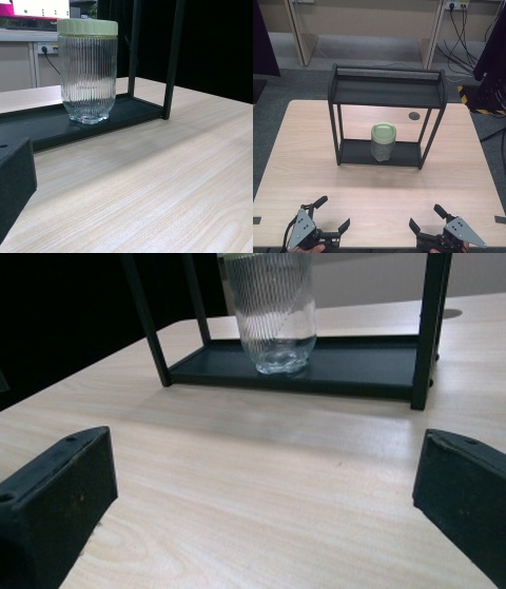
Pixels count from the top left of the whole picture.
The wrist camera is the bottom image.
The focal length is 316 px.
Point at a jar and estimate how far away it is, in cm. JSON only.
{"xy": [271, 308], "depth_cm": 28.5}
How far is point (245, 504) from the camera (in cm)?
20.7
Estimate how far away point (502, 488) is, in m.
0.060
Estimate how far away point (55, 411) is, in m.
0.430
